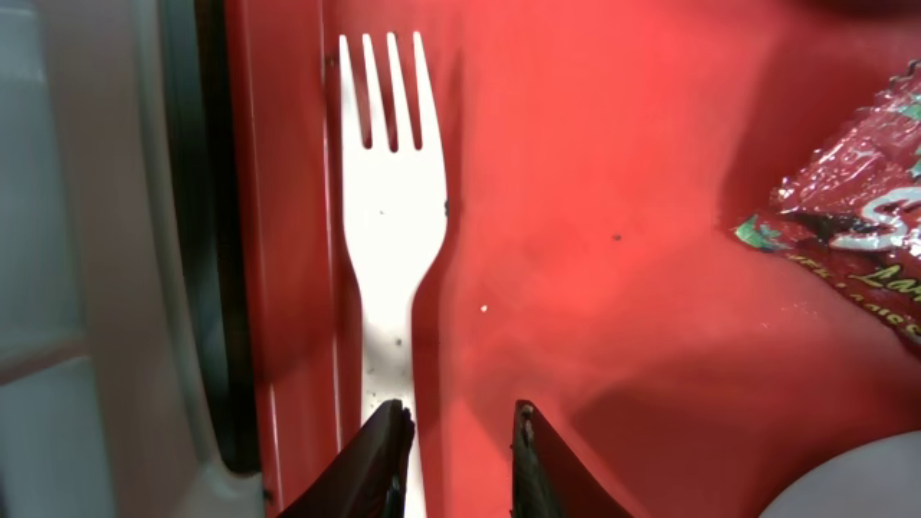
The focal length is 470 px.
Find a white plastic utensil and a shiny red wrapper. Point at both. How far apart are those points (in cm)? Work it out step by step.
White plastic utensil: at (395, 192), depth ≈ 10.8 cm
Shiny red wrapper: at (839, 222), depth ≈ 8.8 cm
Difference in the image plane ≈ 8.8 cm
Depth difference = 10.8 - 8.8 = 2.0 cm
Straight-line distance = sqrt(difference in the image plane^2 + depth difference^2) = sqrt(8.8^2 + 2.0^2) = 9.0 cm
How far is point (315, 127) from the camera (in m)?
0.110
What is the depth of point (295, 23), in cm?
10.3
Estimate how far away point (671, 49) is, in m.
0.096
